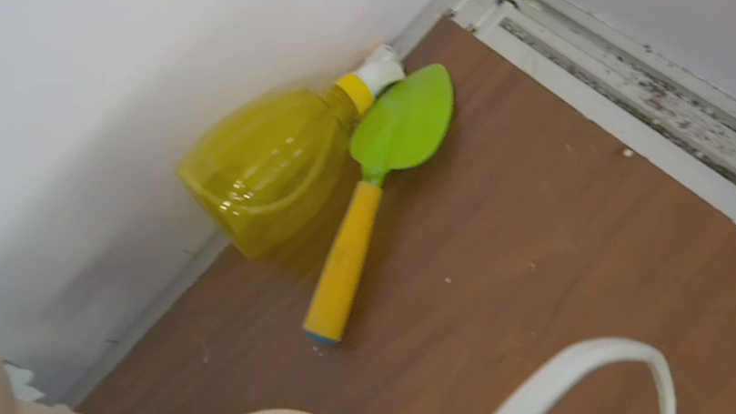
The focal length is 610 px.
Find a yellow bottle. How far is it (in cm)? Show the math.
Position in the image: (262, 166)
Edges: (213, 216), (396, 55)
Size in pixels = √((396 − 213)² + (216 − 55)²) = 244 px
True size ≈ 17.5 cm
Distance = focal length × true size ÷ size in pixels = 610 × 17.5 ÷ 244 = 43.8 cm
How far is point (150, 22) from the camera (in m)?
0.401
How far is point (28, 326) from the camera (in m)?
0.456
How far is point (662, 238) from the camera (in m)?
0.346
